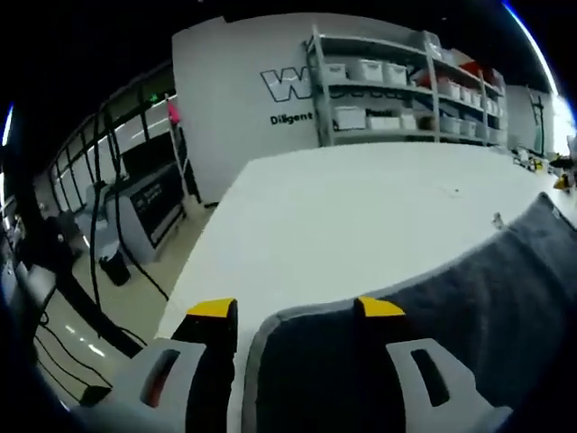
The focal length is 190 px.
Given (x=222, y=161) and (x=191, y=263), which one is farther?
(x=222, y=161)

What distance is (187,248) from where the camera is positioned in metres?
1.63

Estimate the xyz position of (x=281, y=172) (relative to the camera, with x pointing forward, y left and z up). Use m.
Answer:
(0.514, 0.027, 0.116)

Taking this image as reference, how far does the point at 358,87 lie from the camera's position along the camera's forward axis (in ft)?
6.62

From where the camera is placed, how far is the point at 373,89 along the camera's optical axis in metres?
2.05

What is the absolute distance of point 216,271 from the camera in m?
0.20

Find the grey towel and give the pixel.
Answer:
[469,298]

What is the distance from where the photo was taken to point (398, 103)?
7.010ft

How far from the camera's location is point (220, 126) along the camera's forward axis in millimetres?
2083

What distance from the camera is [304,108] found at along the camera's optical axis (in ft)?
7.04

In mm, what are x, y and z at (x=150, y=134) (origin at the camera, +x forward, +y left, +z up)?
(2380, 2412, 1371)

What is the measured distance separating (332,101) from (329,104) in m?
0.70

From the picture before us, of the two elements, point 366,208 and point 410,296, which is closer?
point 410,296

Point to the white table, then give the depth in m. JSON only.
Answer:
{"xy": [343, 216], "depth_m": 0.263}

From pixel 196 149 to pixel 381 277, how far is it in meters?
2.53

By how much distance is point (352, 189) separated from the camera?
13.39 inches

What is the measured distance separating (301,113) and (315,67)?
661 mm

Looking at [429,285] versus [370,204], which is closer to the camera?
[429,285]

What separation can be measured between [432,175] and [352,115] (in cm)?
188.4
